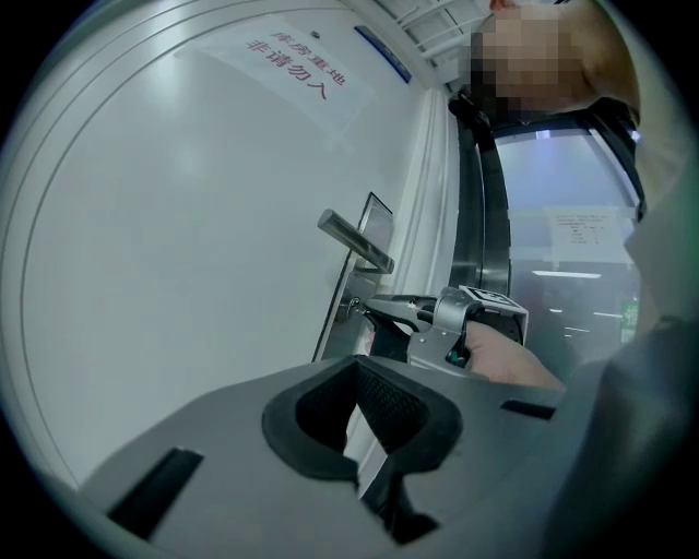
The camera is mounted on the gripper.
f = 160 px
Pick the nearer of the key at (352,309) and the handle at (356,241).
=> handle
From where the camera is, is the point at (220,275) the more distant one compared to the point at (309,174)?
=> no
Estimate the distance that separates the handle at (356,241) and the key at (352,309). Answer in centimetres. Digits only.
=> 11.6
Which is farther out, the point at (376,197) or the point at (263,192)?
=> point at (376,197)
